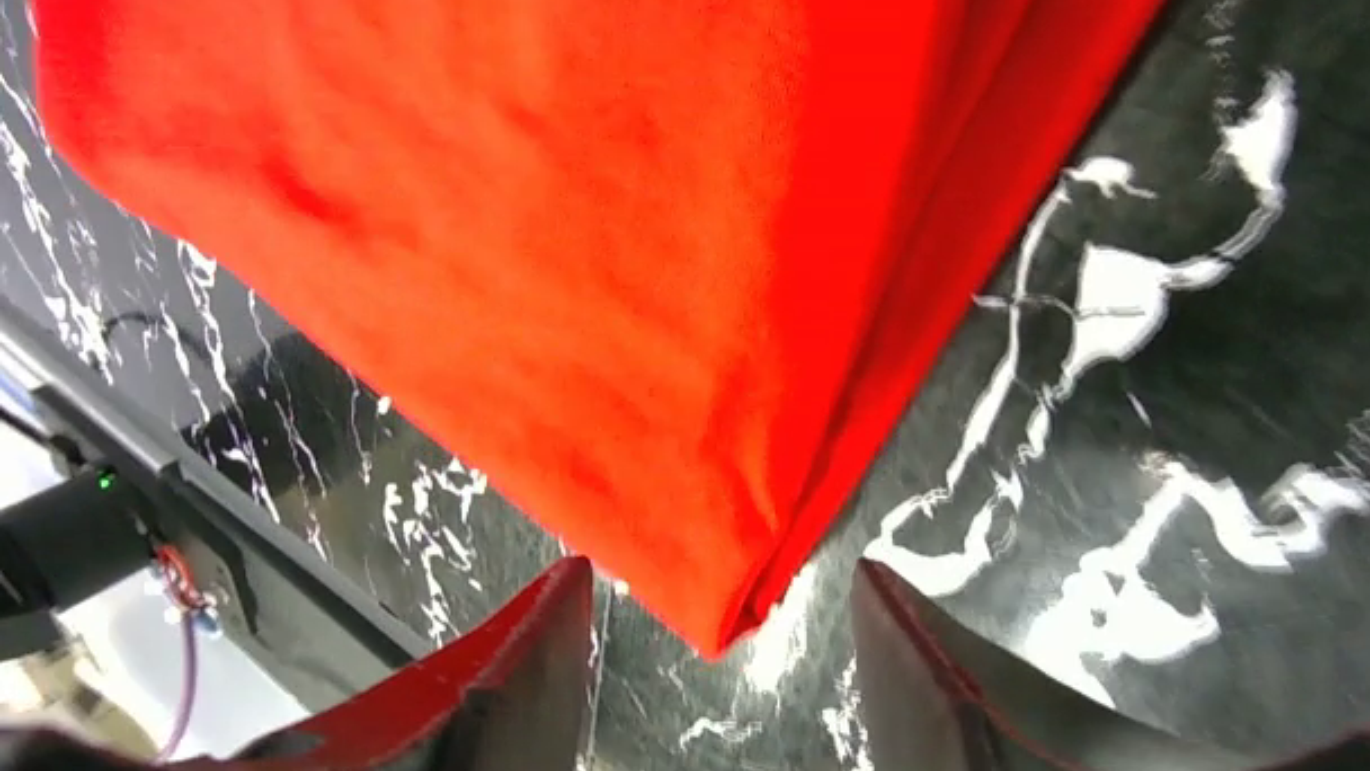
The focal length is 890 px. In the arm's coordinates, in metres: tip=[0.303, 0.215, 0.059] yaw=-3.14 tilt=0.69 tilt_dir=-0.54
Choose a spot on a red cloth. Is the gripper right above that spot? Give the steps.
Red cloth: at (647, 192)
Going straight down, the gripper lands at: (820, 486)
Offset right in the image ≈ -0.029 m
Offset up in the image ≈ 0.055 m
Image right, in the arm's axes = (cos(yaw), sin(yaw)) = (cos(-3.14), sin(-3.14)) = (-1.000, -0.002)
Image up, in the arm's axes = (-sin(yaw), cos(yaw)) = (0.002, -1.000)
Move = offset right × image right + offset up × image up = -0.029 × (-1.000, -0.002) + 0.055 × (0.002, -1.000) = (0.029, -0.055) m
Target = tip + move = (0.303, 0.215) + (0.029, -0.055) = (0.332, 0.160) m
Distance to move = √(0.029² + (-0.055)²) = 0.062 m
Lined up (within 0.02 m)? 0.062 ≥ 0.02, so no
